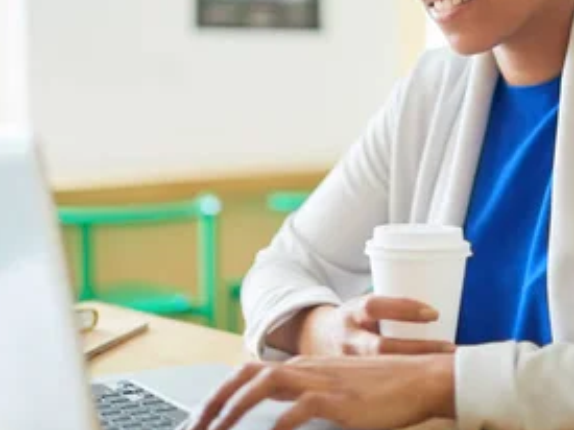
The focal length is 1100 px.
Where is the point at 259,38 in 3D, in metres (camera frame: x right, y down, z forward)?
(-0.10, -0.65, 4.02)

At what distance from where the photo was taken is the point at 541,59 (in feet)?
4.34

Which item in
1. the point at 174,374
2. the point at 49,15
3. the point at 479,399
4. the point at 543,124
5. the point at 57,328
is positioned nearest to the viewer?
the point at 57,328

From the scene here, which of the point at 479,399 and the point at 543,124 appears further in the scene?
the point at 543,124

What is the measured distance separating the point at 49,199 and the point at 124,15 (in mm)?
3110

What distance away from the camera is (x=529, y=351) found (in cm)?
88

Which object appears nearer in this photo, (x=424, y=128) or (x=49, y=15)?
(x=424, y=128)

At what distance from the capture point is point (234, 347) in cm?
126

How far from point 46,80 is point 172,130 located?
509 millimetres

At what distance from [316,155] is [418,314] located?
10.8ft

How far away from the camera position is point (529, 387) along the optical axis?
86 cm

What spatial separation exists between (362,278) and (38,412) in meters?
0.78

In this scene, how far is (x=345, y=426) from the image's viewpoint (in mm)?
851

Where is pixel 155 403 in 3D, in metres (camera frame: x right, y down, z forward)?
(-0.11, 0.16, 0.97)

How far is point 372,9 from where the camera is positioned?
4.35 m

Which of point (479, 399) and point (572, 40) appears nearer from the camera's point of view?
point (479, 399)

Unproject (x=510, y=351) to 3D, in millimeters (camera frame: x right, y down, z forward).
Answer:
(178, 109, 878)

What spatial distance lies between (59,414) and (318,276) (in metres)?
0.76

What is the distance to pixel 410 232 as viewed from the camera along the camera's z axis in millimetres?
1013

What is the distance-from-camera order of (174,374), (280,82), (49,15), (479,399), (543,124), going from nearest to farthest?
(479,399)
(174,374)
(543,124)
(49,15)
(280,82)

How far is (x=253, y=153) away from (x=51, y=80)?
869 millimetres

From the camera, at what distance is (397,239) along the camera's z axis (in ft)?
3.31

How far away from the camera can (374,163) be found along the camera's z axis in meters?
1.47
